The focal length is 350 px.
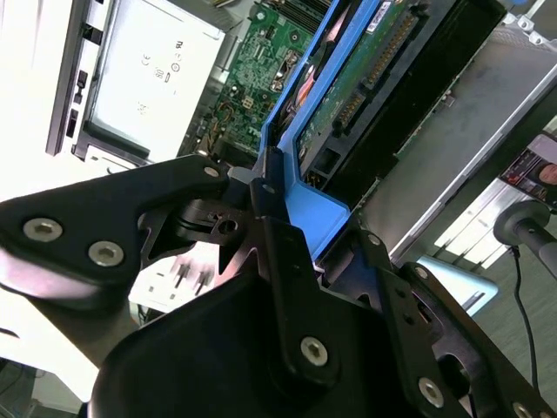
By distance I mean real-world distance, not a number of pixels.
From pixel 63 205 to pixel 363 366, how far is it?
0.073 m

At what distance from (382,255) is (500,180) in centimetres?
47.3

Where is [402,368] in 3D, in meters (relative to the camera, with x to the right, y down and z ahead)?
(0.026, 0.034, 0.072)

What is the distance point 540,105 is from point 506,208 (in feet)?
0.985

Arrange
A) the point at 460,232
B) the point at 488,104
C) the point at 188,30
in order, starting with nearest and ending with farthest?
the point at 188,30
the point at 488,104
the point at 460,232

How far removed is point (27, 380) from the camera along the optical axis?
6.623 feet

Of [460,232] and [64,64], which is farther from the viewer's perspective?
[460,232]

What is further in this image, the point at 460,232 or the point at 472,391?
the point at 460,232

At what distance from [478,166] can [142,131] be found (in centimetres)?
29.4

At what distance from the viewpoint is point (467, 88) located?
1.263 feet

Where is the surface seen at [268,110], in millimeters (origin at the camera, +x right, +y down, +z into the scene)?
(-11, -118, 420)

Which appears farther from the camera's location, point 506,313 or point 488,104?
point 506,313

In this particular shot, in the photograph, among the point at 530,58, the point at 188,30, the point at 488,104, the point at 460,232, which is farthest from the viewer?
the point at 460,232

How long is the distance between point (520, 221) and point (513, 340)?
6.171 feet

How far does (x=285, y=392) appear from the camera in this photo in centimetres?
6.1

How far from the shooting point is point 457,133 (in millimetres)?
364

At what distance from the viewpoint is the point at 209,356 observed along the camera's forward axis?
6.2cm

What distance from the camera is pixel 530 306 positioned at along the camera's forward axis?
6.105ft

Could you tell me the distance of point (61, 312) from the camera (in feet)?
0.212

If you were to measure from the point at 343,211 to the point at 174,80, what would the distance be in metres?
0.205

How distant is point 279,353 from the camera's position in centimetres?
6.3

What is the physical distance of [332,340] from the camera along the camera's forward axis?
7.0 centimetres

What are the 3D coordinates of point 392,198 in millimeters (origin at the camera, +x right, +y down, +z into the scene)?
(141, -11, 426)
